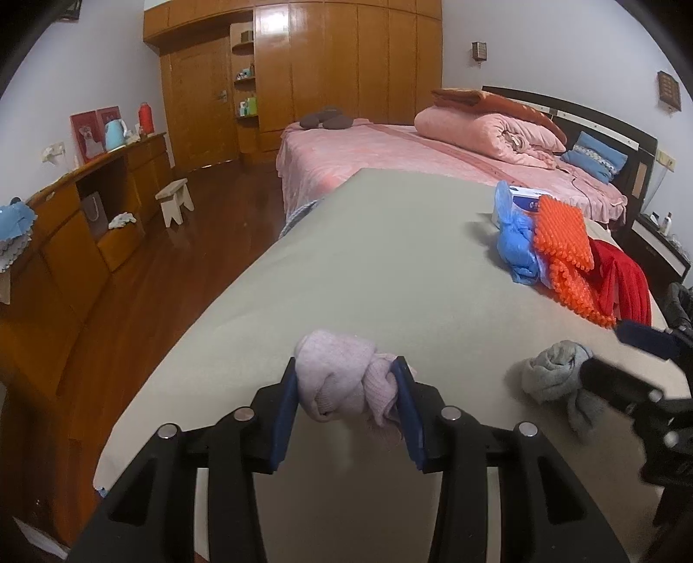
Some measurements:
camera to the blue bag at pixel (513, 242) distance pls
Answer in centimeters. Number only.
22
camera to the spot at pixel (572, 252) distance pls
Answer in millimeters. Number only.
177
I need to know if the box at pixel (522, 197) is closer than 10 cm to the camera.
no
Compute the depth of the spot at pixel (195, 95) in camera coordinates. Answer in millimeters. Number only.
2226
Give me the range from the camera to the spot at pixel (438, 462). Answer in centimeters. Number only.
6
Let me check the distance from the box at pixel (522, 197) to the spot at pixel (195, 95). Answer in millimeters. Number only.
3784
